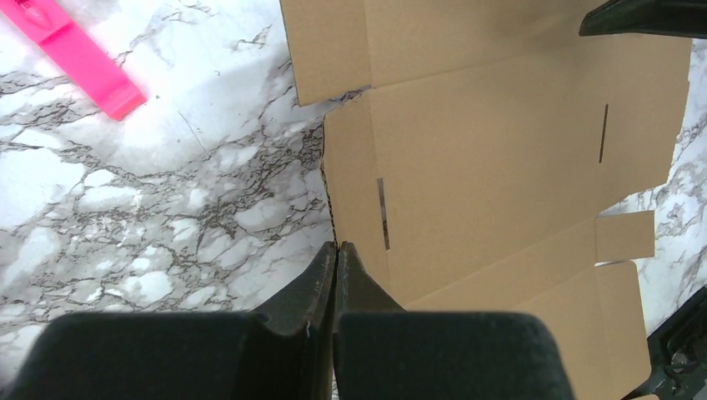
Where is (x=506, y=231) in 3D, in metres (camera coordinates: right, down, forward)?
(0.134, 0.024, 0.322)

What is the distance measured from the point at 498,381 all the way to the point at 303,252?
0.265 m

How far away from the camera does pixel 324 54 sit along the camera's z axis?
0.194 metres

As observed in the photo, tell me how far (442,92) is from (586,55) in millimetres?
158

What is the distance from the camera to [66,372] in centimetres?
3.1

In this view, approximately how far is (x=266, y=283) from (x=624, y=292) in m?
0.401

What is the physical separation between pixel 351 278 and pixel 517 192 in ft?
0.841

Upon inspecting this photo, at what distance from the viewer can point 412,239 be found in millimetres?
274

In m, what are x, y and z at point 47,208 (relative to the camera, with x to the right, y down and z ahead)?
(-0.197, 0.003, 0.228)

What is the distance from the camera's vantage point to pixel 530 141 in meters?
0.303

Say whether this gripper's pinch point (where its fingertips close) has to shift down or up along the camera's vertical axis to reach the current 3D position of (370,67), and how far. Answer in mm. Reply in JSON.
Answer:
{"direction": "up", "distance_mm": 100}

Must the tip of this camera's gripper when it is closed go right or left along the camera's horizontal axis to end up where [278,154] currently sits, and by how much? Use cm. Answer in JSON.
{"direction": "left", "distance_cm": 5.2}

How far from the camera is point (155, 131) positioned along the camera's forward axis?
246 mm

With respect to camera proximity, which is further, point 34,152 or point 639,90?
point 639,90

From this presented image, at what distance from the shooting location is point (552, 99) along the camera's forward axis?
0.302 metres

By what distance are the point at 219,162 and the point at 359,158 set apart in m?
0.105

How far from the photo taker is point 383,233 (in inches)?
10.22

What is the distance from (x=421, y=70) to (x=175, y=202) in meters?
0.191

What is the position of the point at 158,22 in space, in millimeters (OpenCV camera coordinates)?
(-134, -123, 241)

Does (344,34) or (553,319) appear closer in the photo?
(344,34)

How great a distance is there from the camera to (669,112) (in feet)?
1.285

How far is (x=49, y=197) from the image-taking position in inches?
8.98

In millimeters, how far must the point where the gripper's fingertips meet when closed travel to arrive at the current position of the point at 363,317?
115

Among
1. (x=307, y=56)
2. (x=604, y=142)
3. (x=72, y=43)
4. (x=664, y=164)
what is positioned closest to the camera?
(x=307, y=56)

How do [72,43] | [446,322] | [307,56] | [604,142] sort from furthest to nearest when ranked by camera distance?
[604,142], [72,43], [307,56], [446,322]

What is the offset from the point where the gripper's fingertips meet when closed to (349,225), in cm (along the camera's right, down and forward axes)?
(0.2, -0.5, 9.2)

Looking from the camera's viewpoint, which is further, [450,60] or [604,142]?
[604,142]
